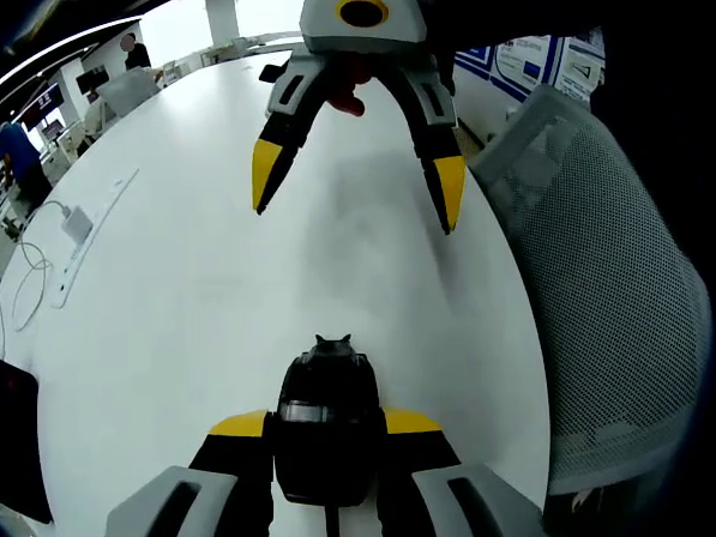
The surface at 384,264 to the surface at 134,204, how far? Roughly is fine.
Close to 15 inches.
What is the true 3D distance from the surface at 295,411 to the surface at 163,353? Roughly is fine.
About 7 inches, straight-line.
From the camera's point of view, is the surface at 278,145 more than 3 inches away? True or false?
true
